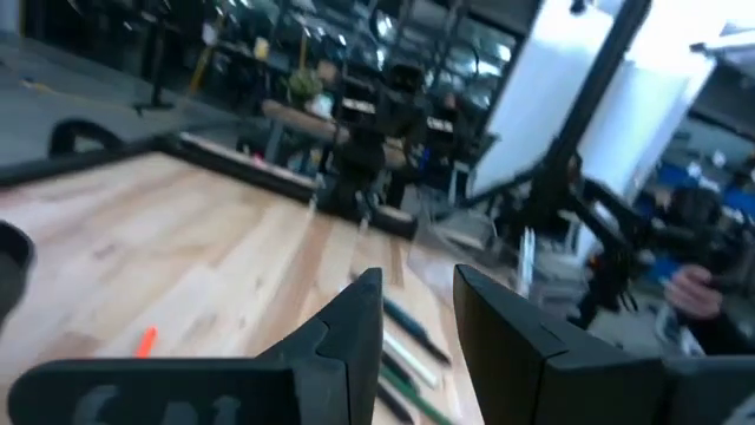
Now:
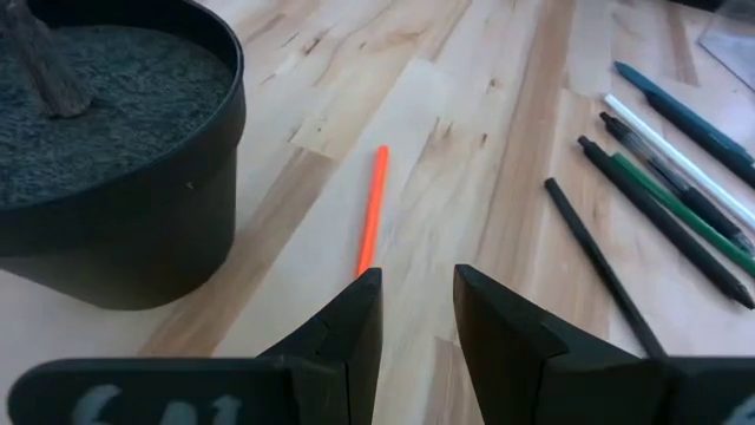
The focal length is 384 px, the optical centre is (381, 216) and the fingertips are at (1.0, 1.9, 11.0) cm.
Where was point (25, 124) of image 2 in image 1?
out of view
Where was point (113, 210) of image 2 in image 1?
out of view
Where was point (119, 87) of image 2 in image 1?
out of view
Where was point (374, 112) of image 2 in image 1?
[151, 303]
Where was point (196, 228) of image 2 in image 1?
out of view
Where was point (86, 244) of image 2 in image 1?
out of view
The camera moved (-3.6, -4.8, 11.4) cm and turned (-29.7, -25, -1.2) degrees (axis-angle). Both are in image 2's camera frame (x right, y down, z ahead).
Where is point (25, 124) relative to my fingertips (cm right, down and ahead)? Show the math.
In image 1: out of view, so can't triangulate
Depth by eye ≈ 12.4 cm
Right of the camera ≈ -11.7 cm
Down from the camera ≈ -3.0 cm
Offset = (right, down, depth) - fingertips = (-11.7, -3.0, 12.4) - (1.0, 1.9, 11.0) = (-12.7, -4.9, 1.4) cm
Would the fingertips close on that exact spot? no
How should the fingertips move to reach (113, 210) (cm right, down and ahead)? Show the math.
In image 1: out of view, so can't triangulate
Depth by eye ≈ 11.0 cm
Right of the camera = (x - centre x) × depth / focal length = (113 - 381) × 11.0 / 384 = -7.7 cm
Down from the camera = (y - centre y) × depth / focal length = (210 - 216) × 11.0 / 384 = -0.2 cm
Offset = (right, down, depth) - fingertips = (-7.7, -0.2, 11.0) - (1.0, 1.9, 11.0) = (-8.7, -2.1, 0.0) cm
Would the fingertips close on that exact spot? no
